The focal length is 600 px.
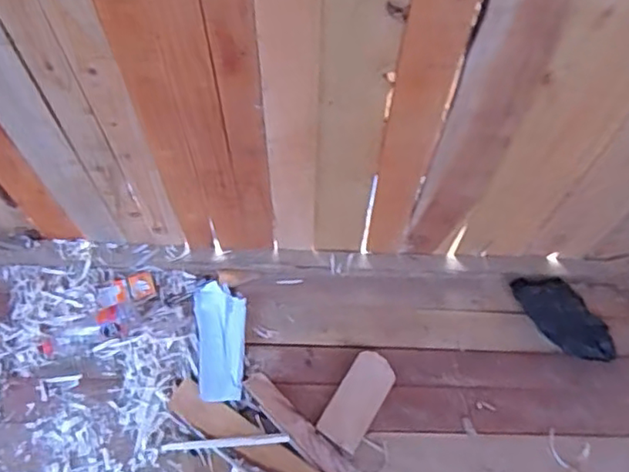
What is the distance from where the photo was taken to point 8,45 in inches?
32.00

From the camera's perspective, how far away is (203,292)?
138.2 cm

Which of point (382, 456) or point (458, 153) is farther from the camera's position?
point (382, 456)

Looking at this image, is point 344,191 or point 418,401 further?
point 418,401

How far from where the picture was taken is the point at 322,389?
1333 mm

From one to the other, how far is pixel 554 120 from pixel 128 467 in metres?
1.045

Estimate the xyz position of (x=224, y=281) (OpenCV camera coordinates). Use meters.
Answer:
(-0.210, 0.103, 1.402)

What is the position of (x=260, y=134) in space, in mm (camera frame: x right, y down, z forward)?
(-91, -173, 1008)

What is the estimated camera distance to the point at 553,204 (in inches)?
49.69

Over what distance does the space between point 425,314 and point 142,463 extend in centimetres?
69.4

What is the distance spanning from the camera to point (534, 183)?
3.889 feet

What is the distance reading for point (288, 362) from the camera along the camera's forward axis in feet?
4.448

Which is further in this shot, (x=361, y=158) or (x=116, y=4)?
(x=361, y=158)

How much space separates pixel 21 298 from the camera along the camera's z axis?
1.338 meters

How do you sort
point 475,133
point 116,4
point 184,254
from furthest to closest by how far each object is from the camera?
1. point 184,254
2. point 475,133
3. point 116,4

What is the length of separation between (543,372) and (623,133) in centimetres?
59.5

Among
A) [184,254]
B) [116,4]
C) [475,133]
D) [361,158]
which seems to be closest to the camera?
[116,4]

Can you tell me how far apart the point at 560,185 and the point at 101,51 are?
0.883 m

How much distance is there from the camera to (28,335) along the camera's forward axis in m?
1.305

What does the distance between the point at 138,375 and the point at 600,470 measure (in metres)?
0.995

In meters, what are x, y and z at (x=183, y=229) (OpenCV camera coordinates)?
(-0.295, -0.016, 1.347)

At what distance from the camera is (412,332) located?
141.1 cm

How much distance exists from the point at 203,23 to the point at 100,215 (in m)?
0.612
